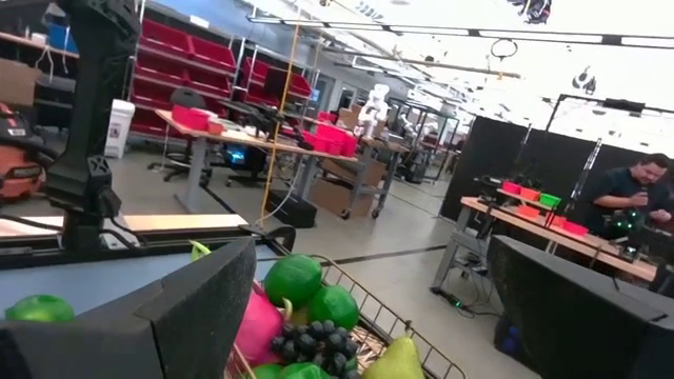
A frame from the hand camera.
- Depth difference? pixel (211,33) vs. pixel (385,92). Roughly is fine.
- 2 feet
- Calculate the distance from pixel (204,92) to pixel (344,79). Roughly is fine.
- 6 feet
- How far from the camera would you say pixel (204,92) is? Roughly is fine.
- 12 feet
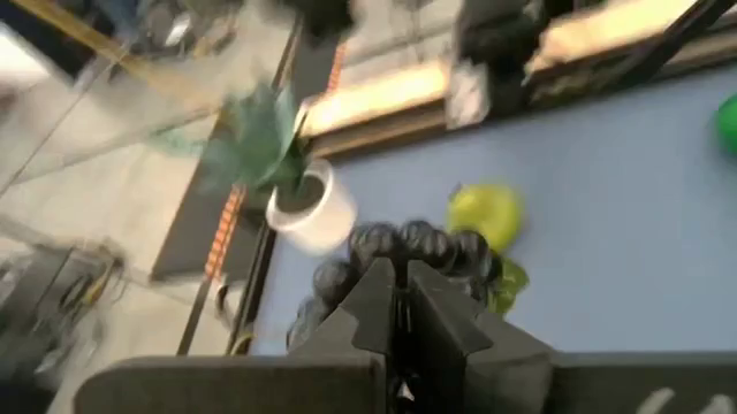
- Depth difference? pixel (62,301) vs. pixel (397,90). Roughly is fine.
- 5 feet
- Calculate the distance from pixel (430,77) to pixel (658,120). Roughly is fine.
- 1 foot
- How far from the camera would you say pixel (24,53) is? Roughly is fine.
- 13 feet
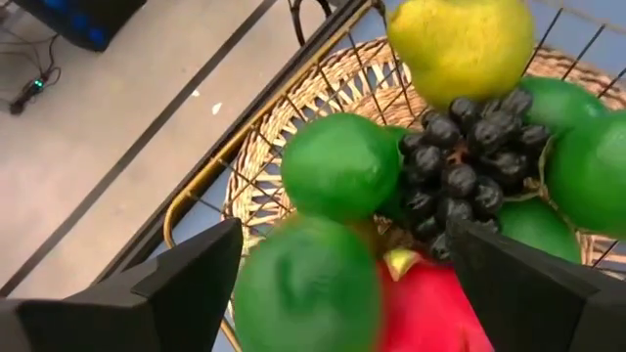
- Depth difference? pixel (22,81) vs. pixel (68,134). Roughly is fine.
- 1 foot
- Calculate the distance from pixel (484,139) to pixel (231,43). Roughly is fine.
- 5 feet
- How far from the camera would you say pixel (210,140) is? Roughly is fine.
- 5 feet
